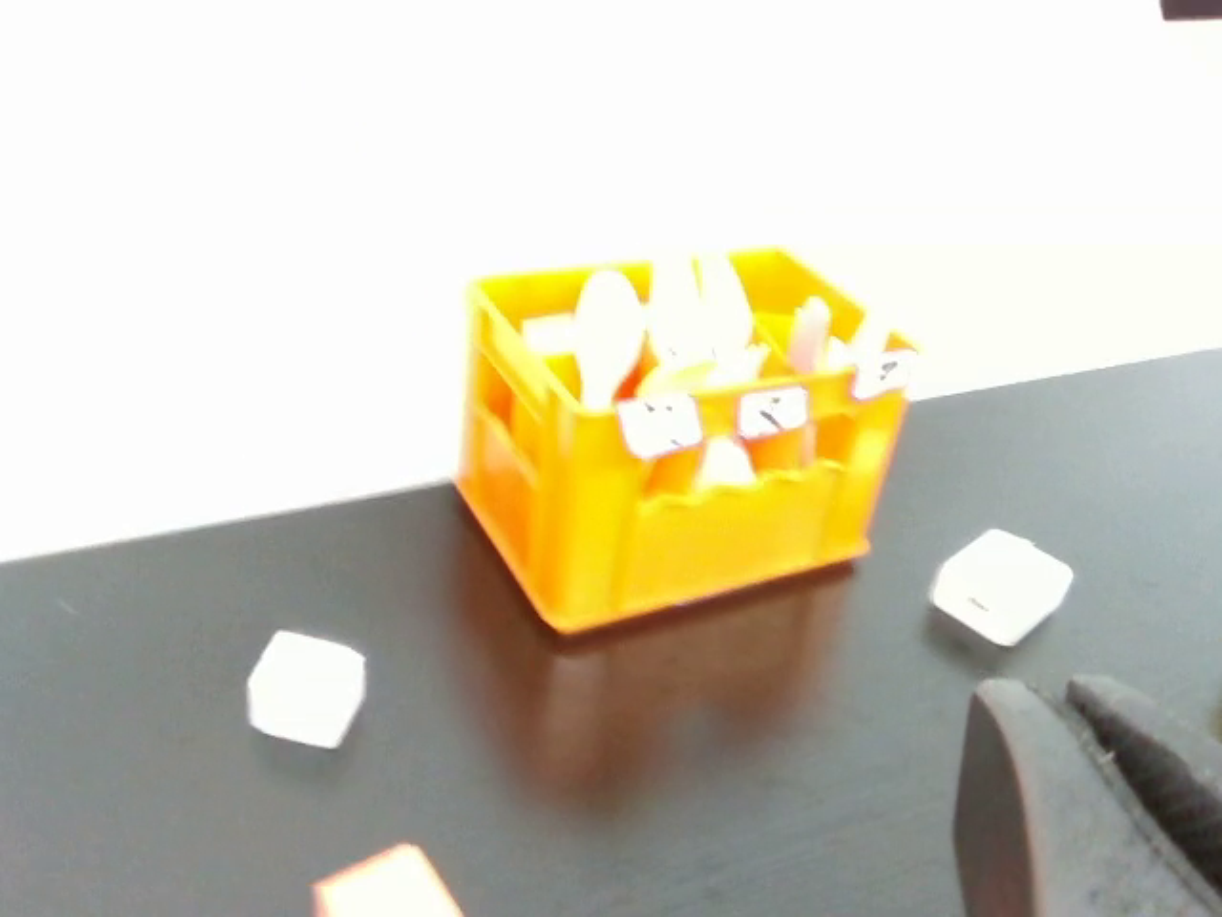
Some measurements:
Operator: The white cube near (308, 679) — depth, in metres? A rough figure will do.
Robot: Depth: 0.50 metres.
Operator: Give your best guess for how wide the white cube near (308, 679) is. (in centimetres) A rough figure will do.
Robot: 5 centimetres, roughly.
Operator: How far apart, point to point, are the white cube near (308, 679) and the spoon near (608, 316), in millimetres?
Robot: Looks like 230 millimetres.
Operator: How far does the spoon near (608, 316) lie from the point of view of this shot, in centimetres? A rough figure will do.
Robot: The depth is 59 centimetres.
